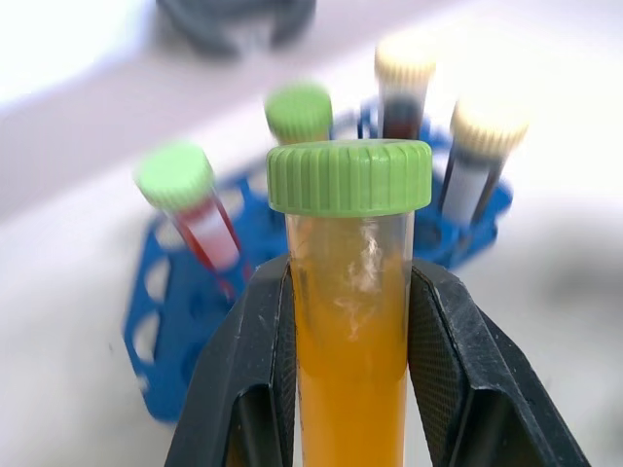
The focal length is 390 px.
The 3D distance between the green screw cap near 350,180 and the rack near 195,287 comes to 6.8 in.
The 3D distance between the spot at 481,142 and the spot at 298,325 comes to 5.6 in.
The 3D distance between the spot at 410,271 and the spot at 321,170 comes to 1.3 in.
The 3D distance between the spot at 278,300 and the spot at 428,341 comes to 1.2 in.
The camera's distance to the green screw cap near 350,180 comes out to 2.8 in.
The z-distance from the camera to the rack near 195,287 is 8.7 in.
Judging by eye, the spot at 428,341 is 3.0 in from the camera.
